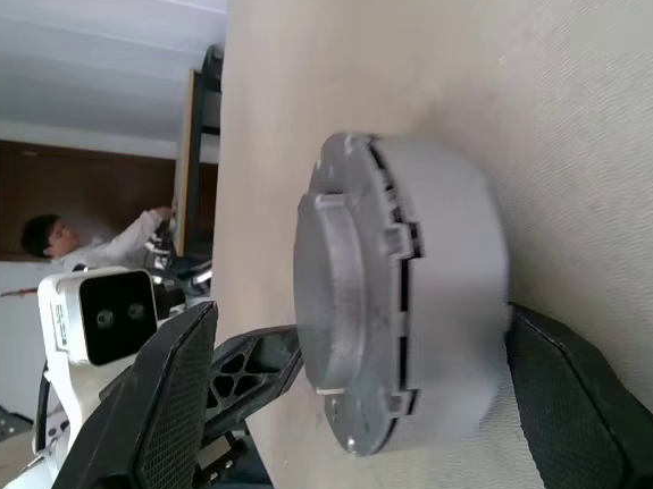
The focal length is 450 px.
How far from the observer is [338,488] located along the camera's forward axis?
204 millimetres

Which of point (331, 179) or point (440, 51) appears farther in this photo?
point (440, 51)

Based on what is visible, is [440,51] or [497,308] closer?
[497,308]

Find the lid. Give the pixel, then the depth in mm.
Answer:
[345, 284], 97 mm

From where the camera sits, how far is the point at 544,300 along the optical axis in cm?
10.1

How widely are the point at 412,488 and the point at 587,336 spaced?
85mm

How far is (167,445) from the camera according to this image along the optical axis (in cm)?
6.6

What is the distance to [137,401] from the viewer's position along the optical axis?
6.6 cm

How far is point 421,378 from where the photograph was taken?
0.087 m

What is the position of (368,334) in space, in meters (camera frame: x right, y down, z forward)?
(0.009, 0.019, 0.094)

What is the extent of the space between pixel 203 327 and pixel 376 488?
0.397 ft

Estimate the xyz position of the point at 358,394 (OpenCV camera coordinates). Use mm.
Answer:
(7, 34, 102)

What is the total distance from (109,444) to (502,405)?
87 mm

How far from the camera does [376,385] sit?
0.091 m

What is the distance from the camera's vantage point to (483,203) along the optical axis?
96 mm

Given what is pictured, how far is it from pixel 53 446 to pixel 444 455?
0.625ft

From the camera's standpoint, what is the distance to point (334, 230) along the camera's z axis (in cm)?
9.8

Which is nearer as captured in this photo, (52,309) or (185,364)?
(185,364)
